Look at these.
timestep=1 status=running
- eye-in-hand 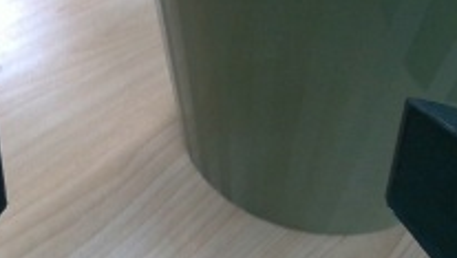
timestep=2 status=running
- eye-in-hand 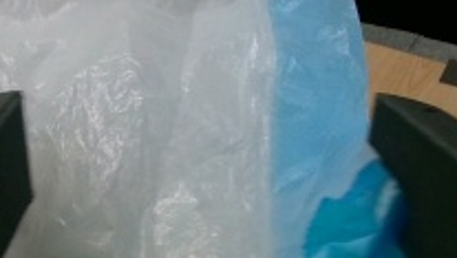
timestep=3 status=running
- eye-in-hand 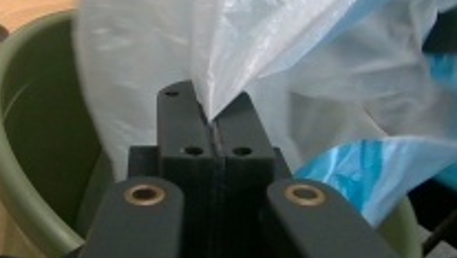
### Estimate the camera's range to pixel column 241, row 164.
From the lens, pixel column 241, row 164 is about 8.7 cm away.

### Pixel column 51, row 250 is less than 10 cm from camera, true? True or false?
false

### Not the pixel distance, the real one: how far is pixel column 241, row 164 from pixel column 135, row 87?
Pixel column 241, row 164 and pixel column 135, row 87 are 7.4 cm apart.

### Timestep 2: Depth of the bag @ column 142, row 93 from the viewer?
Measured from the camera, the bag @ column 142, row 93 is 12.2 cm away.

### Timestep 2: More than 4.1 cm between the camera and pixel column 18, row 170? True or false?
true

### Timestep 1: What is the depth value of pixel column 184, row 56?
The estimated depth of pixel column 184, row 56 from the camera is 20.1 cm.

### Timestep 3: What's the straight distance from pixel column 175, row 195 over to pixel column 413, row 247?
The vector from pixel column 175, row 195 to pixel column 413, row 247 has a length of 18.7 cm.

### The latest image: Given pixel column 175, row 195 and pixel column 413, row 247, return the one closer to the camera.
Between pixel column 175, row 195 and pixel column 413, row 247, the one more in the foreground is pixel column 175, row 195.

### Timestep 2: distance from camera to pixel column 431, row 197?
The z-distance from the camera to pixel column 431, row 197 is 8.9 cm.

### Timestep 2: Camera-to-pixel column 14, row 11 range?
The camera sees pixel column 14, row 11 at a depth of 13.3 cm.

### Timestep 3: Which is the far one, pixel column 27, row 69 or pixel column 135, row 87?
Looking at pixel column 27, row 69 and pixel column 135, row 87, the one further back is pixel column 27, row 69.

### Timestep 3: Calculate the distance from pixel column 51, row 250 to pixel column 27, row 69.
Between pixel column 51, row 250 and pixel column 27, row 69, the distance is 11.6 cm.

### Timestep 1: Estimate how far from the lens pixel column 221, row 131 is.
In camera coordinates, pixel column 221, row 131 has a depth of 21.9 cm.

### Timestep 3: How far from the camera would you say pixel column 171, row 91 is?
The camera is separated from pixel column 171, row 91 by 11.8 cm.

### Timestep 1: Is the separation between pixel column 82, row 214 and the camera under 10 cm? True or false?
false

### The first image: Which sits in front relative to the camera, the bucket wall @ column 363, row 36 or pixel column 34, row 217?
Of the bucket wall @ column 363, row 36 and pixel column 34, row 217, the shallower in depth is the bucket wall @ column 363, row 36.

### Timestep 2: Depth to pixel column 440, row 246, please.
Measured from the camera, pixel column 440, row 246 is 8.6 cm away.

